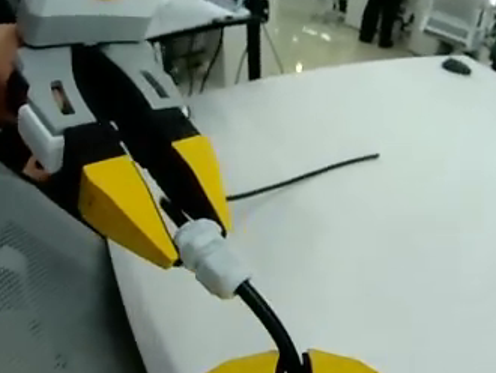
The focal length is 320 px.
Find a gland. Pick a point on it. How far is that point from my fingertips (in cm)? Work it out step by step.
Where the fingertips would meet: at (291, 343), depth ≈ 12.5 cm
Gland: at (209, 254), depth ≈ 11.1 cm
Ahead = object depth - fingertip depth = 11.1 - 12.5 = -1.4 cm
Right of the fingertips ≈ -3.0 cm
Down from the fingertips ≈ -4.1 cm
Distance = √(ahead² + right² + down²) = √((-1.4)² + (-3.0)² + (-4.1)²) = 5.3 cm
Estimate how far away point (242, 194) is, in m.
0.381
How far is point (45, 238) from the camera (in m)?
0.243
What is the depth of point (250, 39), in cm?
70.9
